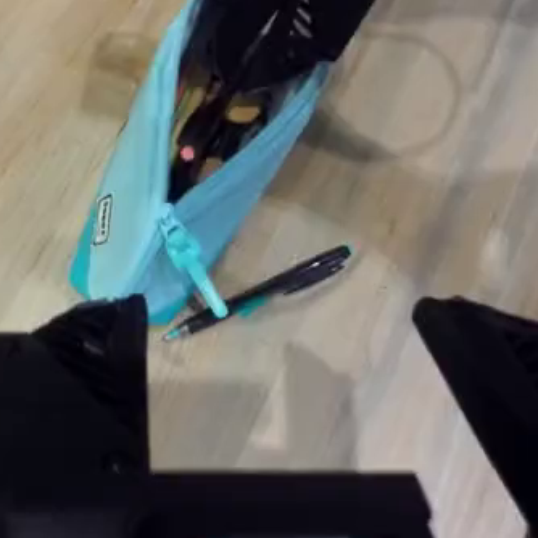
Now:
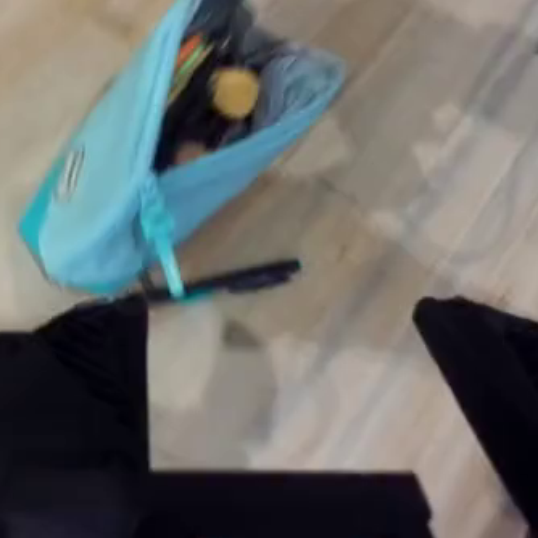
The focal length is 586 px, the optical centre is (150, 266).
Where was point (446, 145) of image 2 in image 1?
[481, 94]
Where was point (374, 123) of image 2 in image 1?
[397, 92]
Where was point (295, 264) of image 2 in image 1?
[343, 253]
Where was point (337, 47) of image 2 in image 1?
hidden
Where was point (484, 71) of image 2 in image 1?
[505, 8]
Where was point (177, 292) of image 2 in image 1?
[220, 310]
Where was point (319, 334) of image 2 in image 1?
[385, 323]
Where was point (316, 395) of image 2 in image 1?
[395, 379]
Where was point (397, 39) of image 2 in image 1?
[403, 3]
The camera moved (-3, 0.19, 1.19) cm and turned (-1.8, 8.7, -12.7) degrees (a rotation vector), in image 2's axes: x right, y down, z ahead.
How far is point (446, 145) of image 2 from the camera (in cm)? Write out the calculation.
Match in image 1: (481, 94)
Lens distortion: small
Corrected for the turn = (481, 94) rotated by (1.8, -8.7, 12.7) degrees = (403, 150)
Parallax in x = 403 − 446 = -43 px
Pixels from centre = 403 − 150 = 253 px
Depth = (focal length × move right − pixels from centre × move ahead) / parallax = (586 × (-3) − 253 × 1.19) / (-43) = (-1758 − 301.07) / (-43) = -2059.07 / (-43) = 47.9 cm
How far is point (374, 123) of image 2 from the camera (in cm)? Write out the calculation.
Match in image 1: (397, 92)
Lens distortion: small
Corrected for the turn = (397, 92) rotated by (1.8, -8.7, 12.7) degrees = (332, 129)
Parallax in x = 332 − 374 = -42 px
Pixels from centre = 332 − 150 = 182 px
Depth = (focal length × move right − pixels from centre × move ahead) / parallax = (586 × (-3) − 182 × 1.19) / (-42) = (-1758 − 216.58) / (-42) = -1974.58 / (-42) = 47.0 cm
